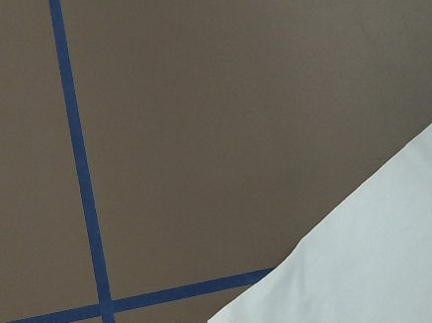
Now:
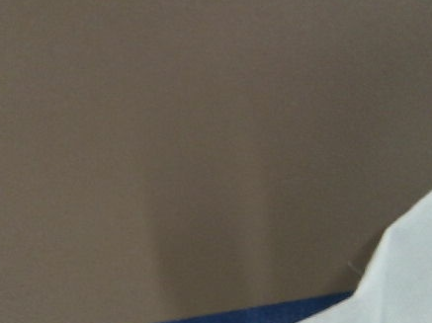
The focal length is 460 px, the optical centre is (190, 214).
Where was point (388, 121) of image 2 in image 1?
[289, 200]
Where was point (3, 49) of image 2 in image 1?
[152, 184]
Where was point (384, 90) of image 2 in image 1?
[286, 189]
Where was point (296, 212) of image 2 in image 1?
[259, 235]
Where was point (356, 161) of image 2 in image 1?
[280, 215]
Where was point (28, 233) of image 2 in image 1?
[161, 247]
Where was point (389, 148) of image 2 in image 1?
[292, 210]
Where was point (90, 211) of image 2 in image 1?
[183, 238]
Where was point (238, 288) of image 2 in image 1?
[241, 265]
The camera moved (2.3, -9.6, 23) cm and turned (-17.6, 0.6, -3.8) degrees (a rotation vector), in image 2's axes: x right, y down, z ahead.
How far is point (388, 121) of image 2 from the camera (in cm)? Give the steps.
In image 1: (289, 200)
Lens distortion: small
With the camera's turn undone = (289, 200) rotated by (17.6, -0.6, 3.8) degrees = (295, 60)
Disparity in x = 295 - 388 = -93 px
Pixels from centre = 295 - 190 = 105 px
Depth = (focal length × move right - pixels from centre × move ahead) / disparity = (460 × 2.3 - 105 × 23) / (-93) = (1058 - 2415) / (-93) = -1357 / (-93) = 14.6 cm
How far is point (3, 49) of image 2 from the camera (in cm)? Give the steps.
In image 1: (152, 184)
Lens distortion: small
With the camera's turn undone = (152, 184) rotated by (17.6, -0.6, 3.8) degrees = (151, 31)
Disparity in x = 151 - 3 = 148 px
Pixels from centre = 151 - 190 = -39 px
Depth = (focal length × move right - pixels from centre × move ahead) / disparity = (460 × 2.3 - (-39) × 23) / 148 = (1058 - (-897)) / 148 = 1955 / 148 = 13.2 cm
